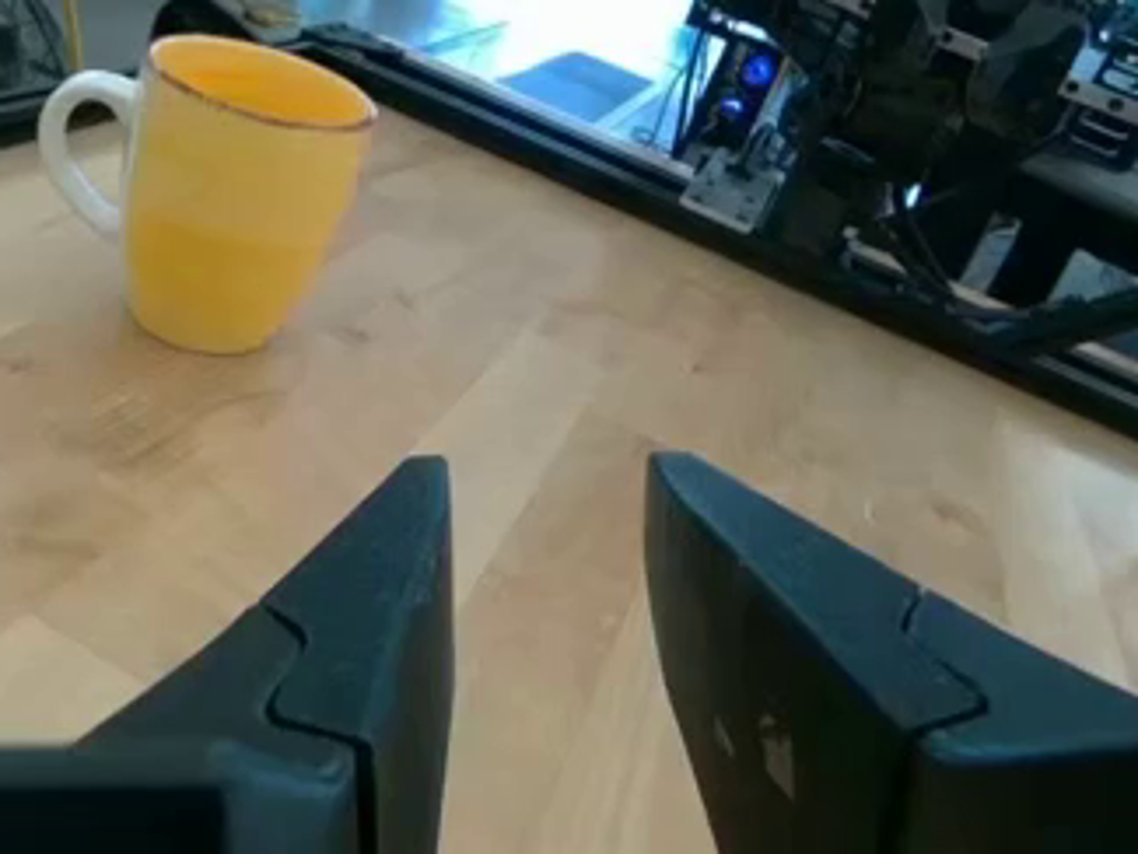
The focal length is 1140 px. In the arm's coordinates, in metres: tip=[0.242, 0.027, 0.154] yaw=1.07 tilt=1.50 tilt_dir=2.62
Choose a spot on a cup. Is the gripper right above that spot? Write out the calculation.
Cup: pixel (243, 124)
Spot straight below the gripper: below the image
Offset right in the image: about -0.058 m
Offset up in the image: about 0.281 m
Image right, in the arm's axes = (cos(yaw), sin(yaw)) = (cos(1.07), sin(1.07)) = (0.480, 0.877)
Image up, in the arm's axes = (-sin(yaw), cos(yaw)) = (-0.877, 0.480)
Move = offset right * image right + offset up * image up = -0.058 * (0.480, 0.877) + 0.281 * (-0.877, 0.480) = (-0.274, 0.084) m
Target = tip + move = (0.242, 0.027) + (-0.274, 0.084) = (-0.032, 0.111) m
Length of the move = sqrt((-0.274)^2 + 0.084^2) = 0.287 m
Lined up (within 0.02 m)? 0.287 >= 0.02, so no
